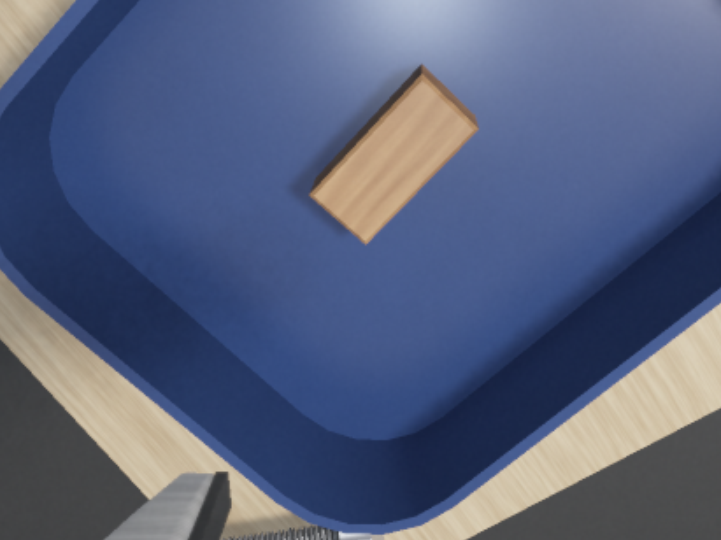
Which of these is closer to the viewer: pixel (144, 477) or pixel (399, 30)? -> pixel (399, 30)
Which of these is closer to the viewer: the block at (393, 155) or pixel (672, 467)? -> the block at (393, 155)
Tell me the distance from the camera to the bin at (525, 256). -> 36.7 centimetres
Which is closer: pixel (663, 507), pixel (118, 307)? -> pixel (118, 307)
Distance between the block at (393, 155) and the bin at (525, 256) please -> 7.7 centimetres
